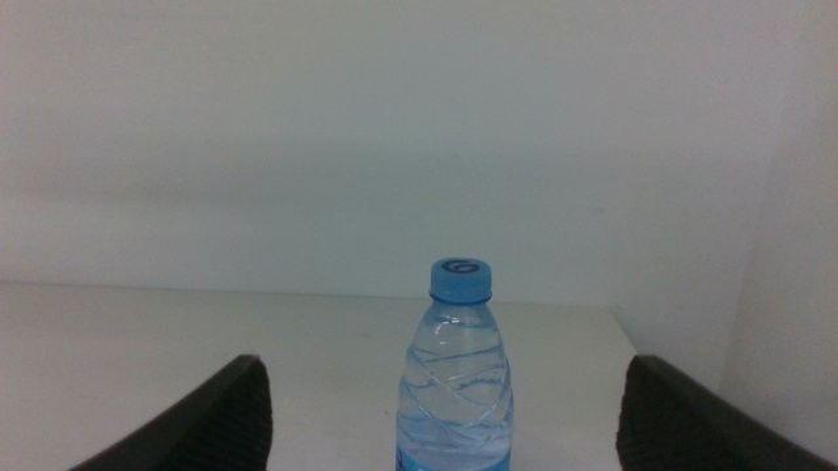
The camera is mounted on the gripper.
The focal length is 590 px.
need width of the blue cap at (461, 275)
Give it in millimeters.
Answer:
30 millimeters
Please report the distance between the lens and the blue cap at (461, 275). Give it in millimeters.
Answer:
298 millimeters
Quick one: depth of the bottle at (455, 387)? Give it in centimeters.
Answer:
29.8 centimeters
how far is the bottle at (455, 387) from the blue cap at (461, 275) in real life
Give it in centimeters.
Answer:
5.7 centimeters
